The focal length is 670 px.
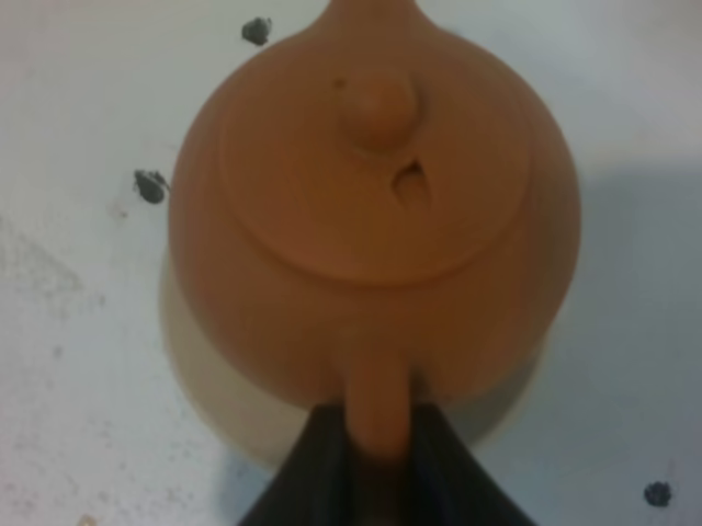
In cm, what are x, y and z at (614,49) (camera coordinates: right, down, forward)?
(8.3, -6.8, 21.5)

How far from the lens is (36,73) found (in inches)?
8.50

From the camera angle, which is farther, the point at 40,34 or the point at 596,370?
the point at 40,34

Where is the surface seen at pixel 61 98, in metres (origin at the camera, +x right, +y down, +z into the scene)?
(-0.093, -0.053, 0.214)

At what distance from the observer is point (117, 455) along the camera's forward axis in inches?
7.37

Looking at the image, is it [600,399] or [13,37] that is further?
[13,37]

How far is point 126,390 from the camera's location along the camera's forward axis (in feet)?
0.63

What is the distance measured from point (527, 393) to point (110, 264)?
12.7 centimetres

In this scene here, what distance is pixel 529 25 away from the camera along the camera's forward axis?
21.8 centimetres

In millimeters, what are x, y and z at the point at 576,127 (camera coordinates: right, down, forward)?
(69, -42, 209)

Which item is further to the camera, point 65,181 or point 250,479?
point 65,181

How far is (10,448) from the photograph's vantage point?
0.19 metres

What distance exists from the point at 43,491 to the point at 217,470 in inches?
1.88

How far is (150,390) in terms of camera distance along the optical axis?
0.19m

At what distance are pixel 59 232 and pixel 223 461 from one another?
8.5 cm

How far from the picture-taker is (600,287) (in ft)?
0.65

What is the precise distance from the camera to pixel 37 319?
197mm

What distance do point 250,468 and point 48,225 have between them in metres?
0.10

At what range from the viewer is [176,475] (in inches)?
7.31

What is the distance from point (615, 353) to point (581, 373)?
0.01 meters
